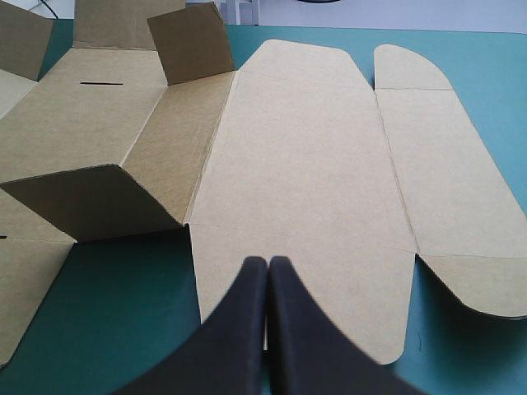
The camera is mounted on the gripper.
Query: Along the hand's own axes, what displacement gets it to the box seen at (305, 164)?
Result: 1.5 in to the right, 2.0 in down, 10.4 in forward
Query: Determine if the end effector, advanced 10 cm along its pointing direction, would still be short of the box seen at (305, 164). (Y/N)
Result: Y
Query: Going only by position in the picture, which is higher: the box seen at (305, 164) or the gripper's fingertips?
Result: the box seen at (305, 164)
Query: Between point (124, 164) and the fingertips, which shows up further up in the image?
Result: point (124, 164)
